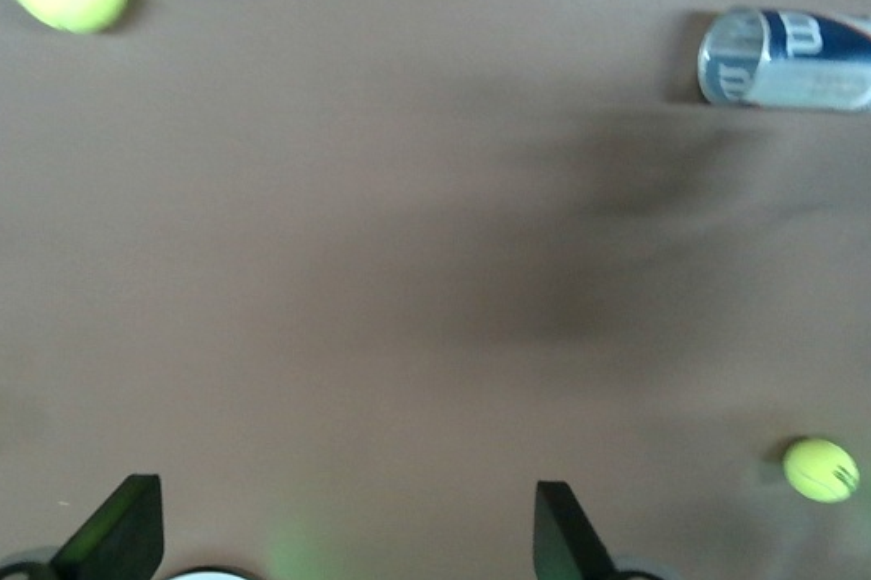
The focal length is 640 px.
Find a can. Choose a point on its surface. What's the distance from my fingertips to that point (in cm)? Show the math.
Where the fingertips would meet: pixel (349, 516), depth ≈ 16.4 cm
Can: pixel (804, 59), depth ≈ 46.9 cm
Ahead = object depth - fingertip depth = 46.9 - 16.4 = 30.5 cm
Right of the fingertips ≈ 32.1 cm
Down from the fingertips ≈ -22.4 cm
Total distance = √(ahead² + right² + down²) = √(30.5² + 32.1² + (-22.4)²) = 49.6 cm
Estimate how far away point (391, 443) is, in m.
0.647
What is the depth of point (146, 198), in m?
0.513
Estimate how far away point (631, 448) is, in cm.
70.2
